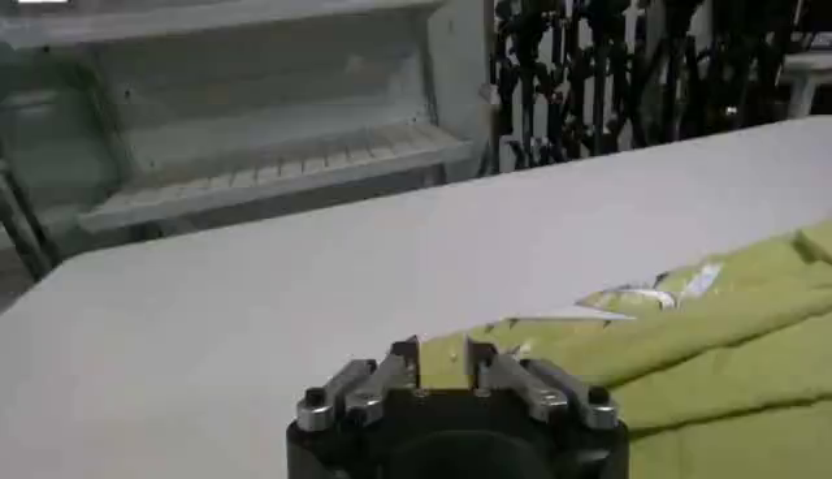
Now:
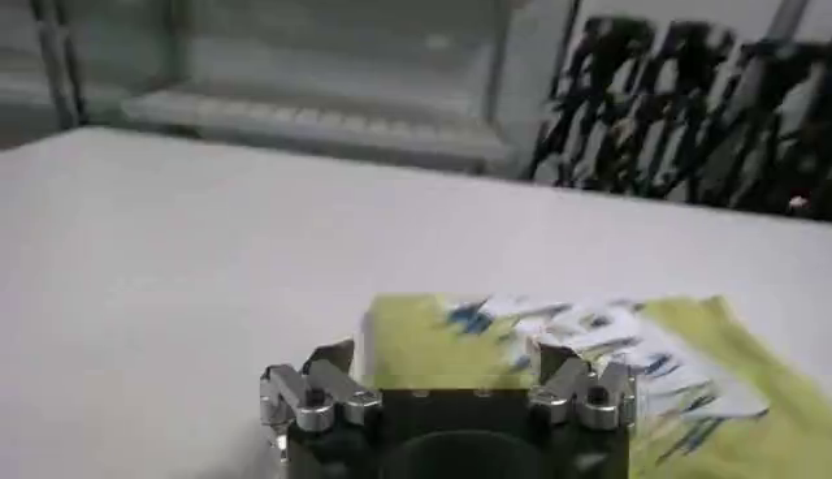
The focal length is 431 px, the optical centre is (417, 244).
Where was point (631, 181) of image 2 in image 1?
[581, 138]
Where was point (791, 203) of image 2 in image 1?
[725, 115]
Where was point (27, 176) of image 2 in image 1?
[43, 322]
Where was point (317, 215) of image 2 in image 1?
[337, 267]
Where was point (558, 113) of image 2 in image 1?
[498, 97]
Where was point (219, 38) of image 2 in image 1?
[152, 125]
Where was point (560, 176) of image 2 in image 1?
[518, 154]
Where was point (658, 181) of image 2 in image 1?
[606, 130]
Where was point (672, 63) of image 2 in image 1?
[584, 21]
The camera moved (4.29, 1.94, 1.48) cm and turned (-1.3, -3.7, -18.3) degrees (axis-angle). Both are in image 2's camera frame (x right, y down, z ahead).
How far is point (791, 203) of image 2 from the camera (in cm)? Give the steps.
In image 1: (725, 115)
Lens distortion: small
Without the rotation = (725, 115) rotated by (1.3, 3.7, 18.3) degrees = (799, 211)
Shift in x = 799 - 791 = 8 px, too small to triangulate
Depth ~ 117.5 cm
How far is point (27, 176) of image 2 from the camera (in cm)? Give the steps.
In image 1: (43, 322)
Lens distortion: small
Without the rotation = (43, 322) rotated by (1.3, 3.7, 18.3) degrees = (86, 198)
Shift in x = 86 - 27 = 59 px
Pixels from centre = 86 - 417 = -331 px
Depth = (focal length * move right - pixels from centre * move ahead) / shift = (431 * 4.29 - (-331) * 1.48) / 59 = (1848.99 - (-489.88)) / 59 = 2338.87 / 59 = 39.6 cm
